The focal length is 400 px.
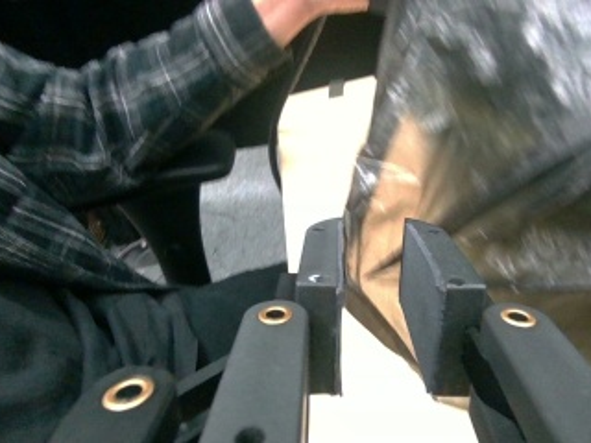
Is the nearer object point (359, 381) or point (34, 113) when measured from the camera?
point (359, 381)

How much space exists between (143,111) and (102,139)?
5.1cm

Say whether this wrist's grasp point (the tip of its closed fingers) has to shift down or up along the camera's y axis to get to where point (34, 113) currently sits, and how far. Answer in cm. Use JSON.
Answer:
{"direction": "up", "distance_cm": 10.5}

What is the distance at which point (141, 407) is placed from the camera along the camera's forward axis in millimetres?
52

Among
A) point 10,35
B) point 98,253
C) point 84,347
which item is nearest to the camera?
point 84,347

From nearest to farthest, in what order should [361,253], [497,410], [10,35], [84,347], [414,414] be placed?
[497,410] → [361,253] → [414,414] → [84,347] → [10,35]

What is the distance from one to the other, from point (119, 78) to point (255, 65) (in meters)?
0.132

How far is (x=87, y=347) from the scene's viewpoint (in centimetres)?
36.1

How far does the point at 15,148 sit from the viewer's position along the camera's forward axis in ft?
1.236

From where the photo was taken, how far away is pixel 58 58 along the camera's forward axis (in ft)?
3.801

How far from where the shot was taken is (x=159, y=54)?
15.21 inches

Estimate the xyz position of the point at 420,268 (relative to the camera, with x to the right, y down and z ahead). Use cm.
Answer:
(2.7, 1.0, 8.5)

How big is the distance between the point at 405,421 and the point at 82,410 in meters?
0.225

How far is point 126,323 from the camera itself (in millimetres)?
411

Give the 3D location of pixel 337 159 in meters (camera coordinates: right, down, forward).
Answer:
(0.045, -0.066, 0.426)

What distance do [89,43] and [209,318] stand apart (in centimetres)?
104.0

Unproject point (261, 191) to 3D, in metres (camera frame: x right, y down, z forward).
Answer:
(-0.122, -0.113, 1.504)

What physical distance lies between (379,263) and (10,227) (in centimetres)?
34.6

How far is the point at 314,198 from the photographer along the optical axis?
392 millimetres

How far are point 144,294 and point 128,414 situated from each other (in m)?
0.443

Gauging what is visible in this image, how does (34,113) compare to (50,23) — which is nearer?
(34,113)

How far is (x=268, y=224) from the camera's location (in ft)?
4.524

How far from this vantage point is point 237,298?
0.442 metres

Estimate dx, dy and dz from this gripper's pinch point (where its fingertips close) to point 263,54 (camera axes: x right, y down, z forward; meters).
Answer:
(-0.047, -0.160, 0.256)

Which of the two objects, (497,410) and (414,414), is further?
(414,414)

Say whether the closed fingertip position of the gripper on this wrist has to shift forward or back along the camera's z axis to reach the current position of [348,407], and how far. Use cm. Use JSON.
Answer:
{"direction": "forward", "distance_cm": 13.6}

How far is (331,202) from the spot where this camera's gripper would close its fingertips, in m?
0.273
